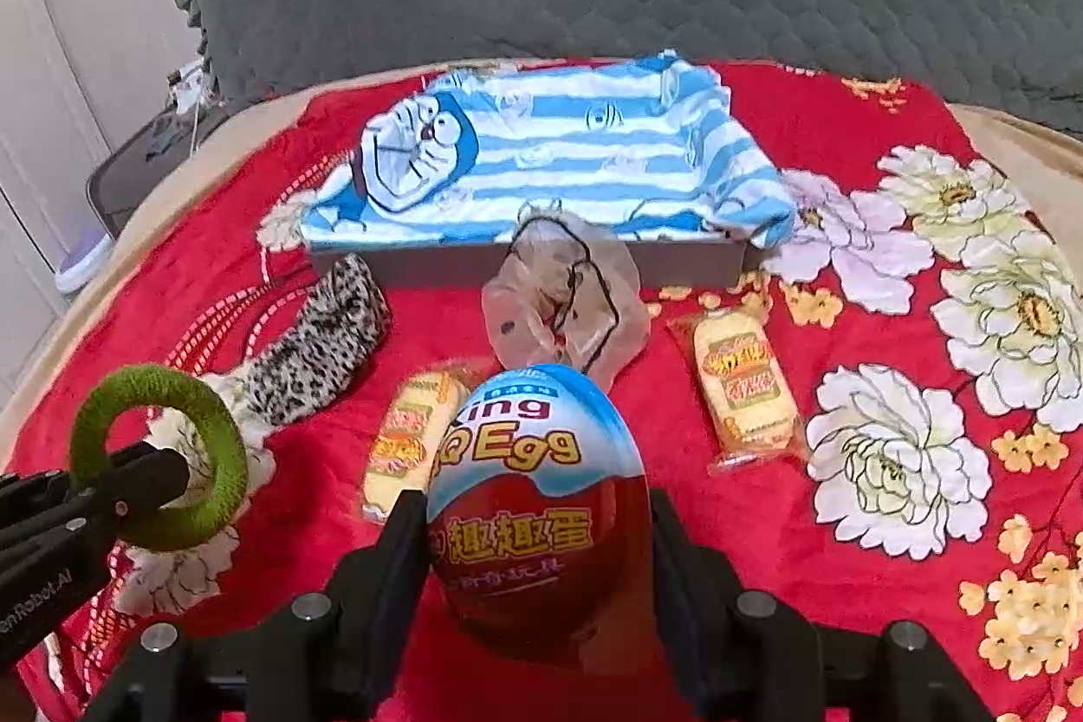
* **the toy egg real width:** 4.4 centimeters.
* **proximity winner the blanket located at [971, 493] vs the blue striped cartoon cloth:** The blanket.
